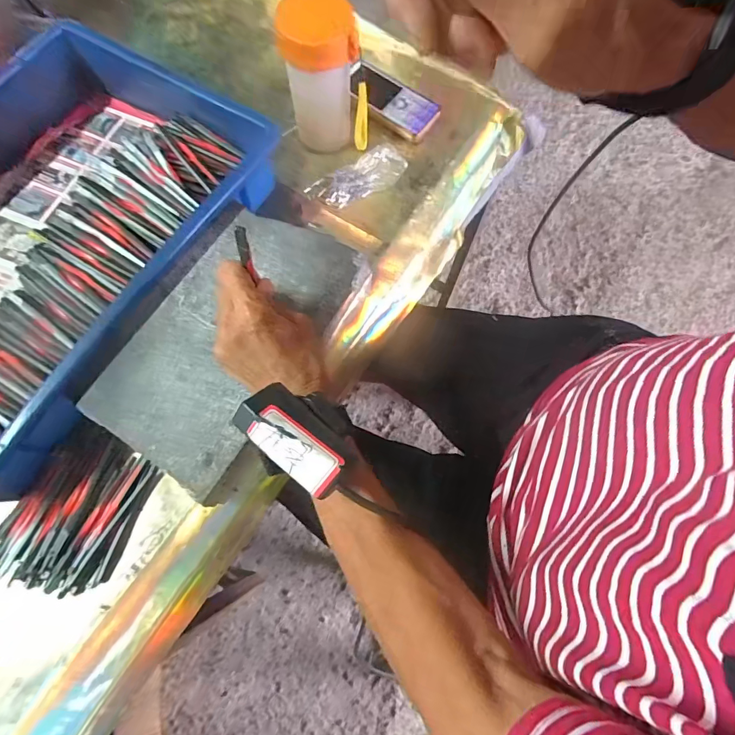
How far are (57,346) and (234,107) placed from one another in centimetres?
27.8

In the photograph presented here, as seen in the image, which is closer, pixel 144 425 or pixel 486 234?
pixel 144 425

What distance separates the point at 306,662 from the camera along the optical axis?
792 millimetres

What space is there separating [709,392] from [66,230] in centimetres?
49.6

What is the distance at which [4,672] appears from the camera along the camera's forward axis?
328mm

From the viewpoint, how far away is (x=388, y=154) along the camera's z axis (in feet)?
1.566

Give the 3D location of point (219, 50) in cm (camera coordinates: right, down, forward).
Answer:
(-18.6, -39.8, 54.4)

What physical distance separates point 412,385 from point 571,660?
0.320 m

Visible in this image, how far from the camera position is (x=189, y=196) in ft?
1.364

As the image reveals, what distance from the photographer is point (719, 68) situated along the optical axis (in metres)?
0.181

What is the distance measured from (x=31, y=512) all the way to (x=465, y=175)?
537mm

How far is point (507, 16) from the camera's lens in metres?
0.137

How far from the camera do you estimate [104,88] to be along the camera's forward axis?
49.2cm

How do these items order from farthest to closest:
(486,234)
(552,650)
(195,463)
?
1. (486,234)
2. (195,463)
3. (552,650)

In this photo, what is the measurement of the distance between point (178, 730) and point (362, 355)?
2.527ft

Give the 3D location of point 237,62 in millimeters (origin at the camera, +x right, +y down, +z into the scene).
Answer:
(-162, -380, 540)

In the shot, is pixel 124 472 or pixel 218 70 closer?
pixel 124 472

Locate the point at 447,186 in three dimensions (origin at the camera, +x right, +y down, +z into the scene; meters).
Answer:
(0.093, -0.210, 0.501)

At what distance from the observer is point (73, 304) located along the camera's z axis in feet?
1.271

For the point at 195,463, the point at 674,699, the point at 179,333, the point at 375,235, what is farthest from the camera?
the point at 375,235

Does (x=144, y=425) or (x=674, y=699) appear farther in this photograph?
(x=144, y=425)

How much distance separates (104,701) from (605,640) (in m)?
0.380

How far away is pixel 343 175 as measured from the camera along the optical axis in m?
0.474
